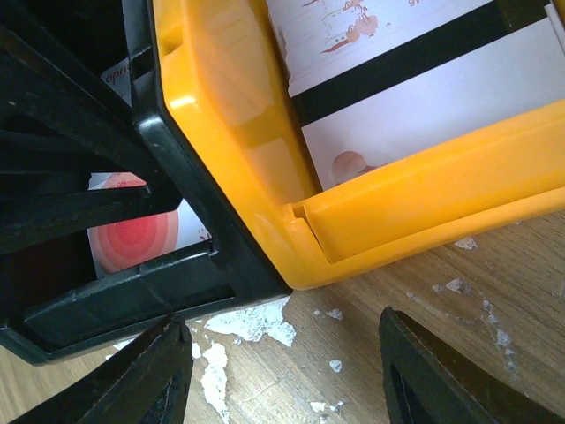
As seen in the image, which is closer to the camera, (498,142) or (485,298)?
(498,142)

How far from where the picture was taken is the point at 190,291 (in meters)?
0.115

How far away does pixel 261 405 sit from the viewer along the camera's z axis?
0.133 metres

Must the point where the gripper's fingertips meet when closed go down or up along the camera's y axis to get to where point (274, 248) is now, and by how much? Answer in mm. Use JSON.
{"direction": "up", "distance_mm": 23}

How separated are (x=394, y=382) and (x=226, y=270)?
5.6 centimetres

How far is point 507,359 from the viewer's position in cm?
10.5

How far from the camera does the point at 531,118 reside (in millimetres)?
78

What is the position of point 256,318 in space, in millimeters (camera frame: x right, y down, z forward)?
(-11, 43, 142)

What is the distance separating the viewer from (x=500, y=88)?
110 millimetres

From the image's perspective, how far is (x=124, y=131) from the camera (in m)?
0.104

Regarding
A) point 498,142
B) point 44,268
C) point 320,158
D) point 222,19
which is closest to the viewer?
point 498,142

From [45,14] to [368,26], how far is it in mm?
152

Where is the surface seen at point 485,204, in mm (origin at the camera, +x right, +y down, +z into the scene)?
(51, -2, 86)

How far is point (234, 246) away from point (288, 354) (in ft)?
0.191

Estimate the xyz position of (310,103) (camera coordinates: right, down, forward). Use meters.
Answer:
(0.010, -0.042, 0.133)

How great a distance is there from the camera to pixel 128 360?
67 millimetres

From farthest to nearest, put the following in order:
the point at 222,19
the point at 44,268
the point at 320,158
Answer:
the point at 44,268, the point at 320,158, the point at 222,19

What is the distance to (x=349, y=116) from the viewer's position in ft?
0.418

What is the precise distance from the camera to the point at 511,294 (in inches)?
4.29

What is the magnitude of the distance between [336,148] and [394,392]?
8.1 centimetres

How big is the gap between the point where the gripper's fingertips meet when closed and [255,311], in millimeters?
50

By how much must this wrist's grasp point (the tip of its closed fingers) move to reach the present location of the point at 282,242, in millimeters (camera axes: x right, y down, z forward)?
(-1, -25, 0)

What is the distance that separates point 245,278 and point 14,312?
99 mm

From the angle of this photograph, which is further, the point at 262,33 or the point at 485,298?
the point at 262,33

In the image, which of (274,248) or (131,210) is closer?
(274,248)

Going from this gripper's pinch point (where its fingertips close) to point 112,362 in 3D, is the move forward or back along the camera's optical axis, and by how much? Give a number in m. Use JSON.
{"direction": "back", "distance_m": 0.030}

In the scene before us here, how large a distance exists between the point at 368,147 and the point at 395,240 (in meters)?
0.043
